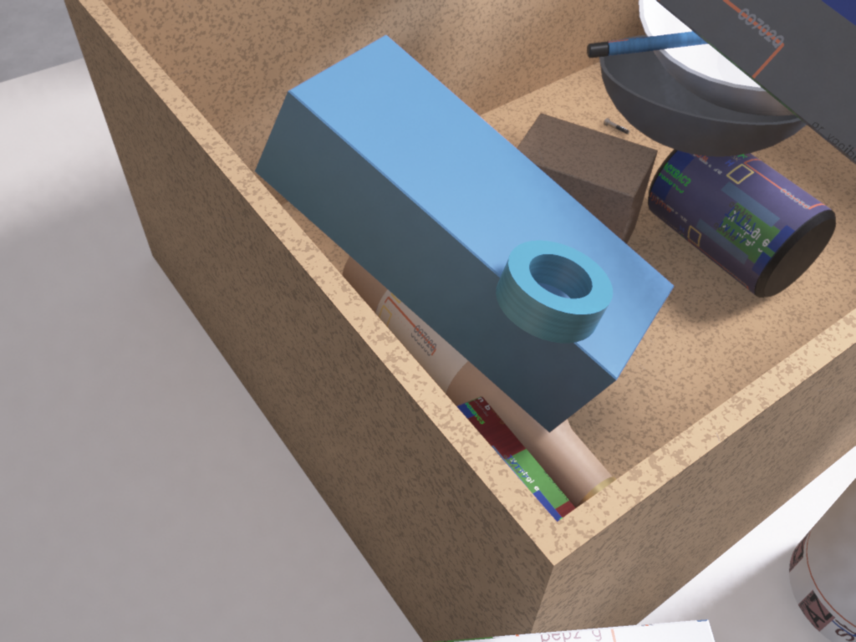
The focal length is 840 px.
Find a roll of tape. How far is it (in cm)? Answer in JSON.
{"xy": [546, 306], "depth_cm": 38.0}
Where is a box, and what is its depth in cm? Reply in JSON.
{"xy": [451, 221], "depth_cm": 42.4}
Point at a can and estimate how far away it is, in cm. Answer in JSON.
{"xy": [742, 217], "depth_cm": 55.8}
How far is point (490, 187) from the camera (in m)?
0.45
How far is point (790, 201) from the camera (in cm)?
55.1
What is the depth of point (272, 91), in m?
0.57
